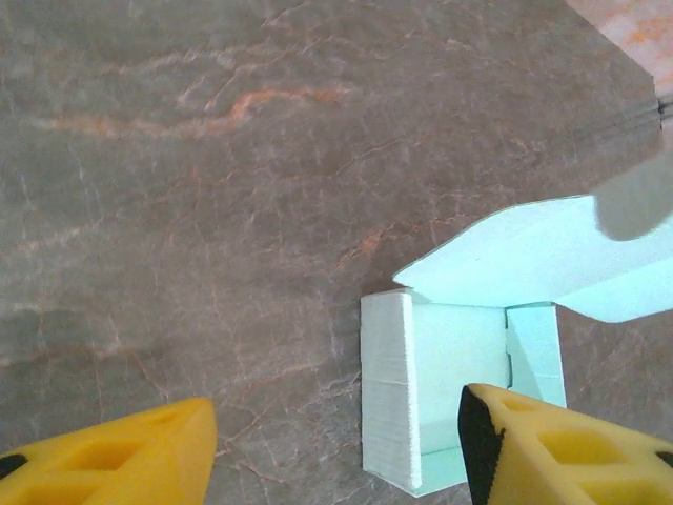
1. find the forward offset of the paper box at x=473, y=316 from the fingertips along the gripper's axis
19.3 centimeters in the pointing direction.
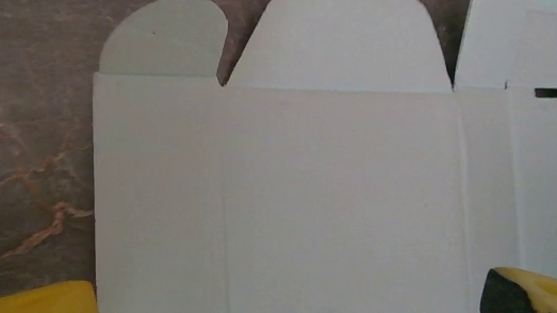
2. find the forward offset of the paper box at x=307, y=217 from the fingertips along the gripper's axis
5.5 centimeters in the pointing direction.
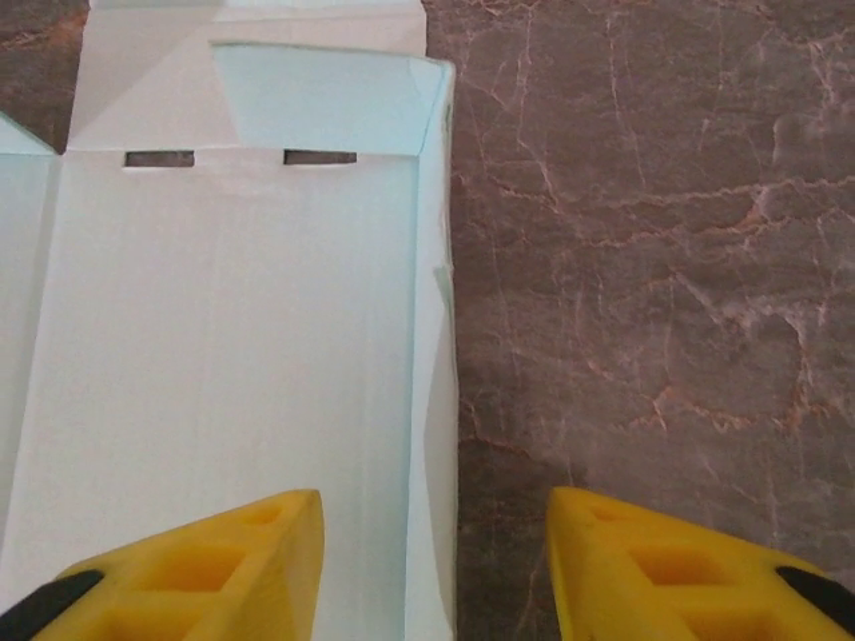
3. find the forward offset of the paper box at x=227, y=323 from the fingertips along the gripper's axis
4.9 centimeters in the pointing direction.
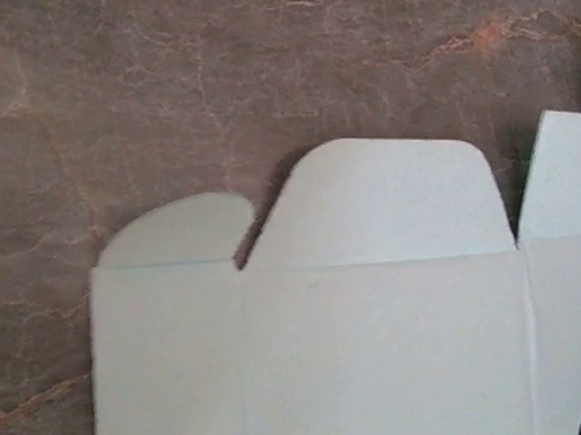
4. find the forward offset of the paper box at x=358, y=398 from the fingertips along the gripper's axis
6.9 centimeters in the pointing direction.
